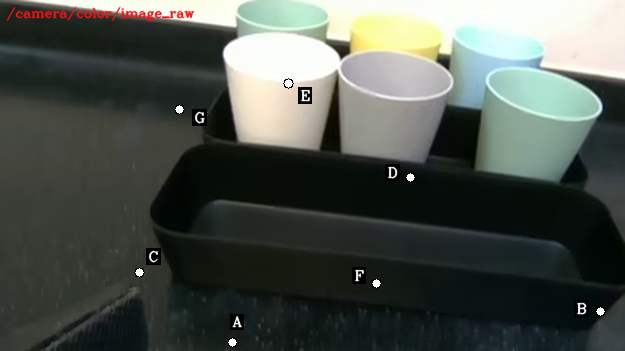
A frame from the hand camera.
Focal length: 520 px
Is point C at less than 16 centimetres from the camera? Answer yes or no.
No
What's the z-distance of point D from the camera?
31.6 centimetres
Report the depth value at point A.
26.1 centimetres
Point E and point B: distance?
21.5 centimetres
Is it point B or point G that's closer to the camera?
Point B
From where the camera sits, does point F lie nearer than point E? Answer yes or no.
Yes
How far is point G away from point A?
25.2 centimetres
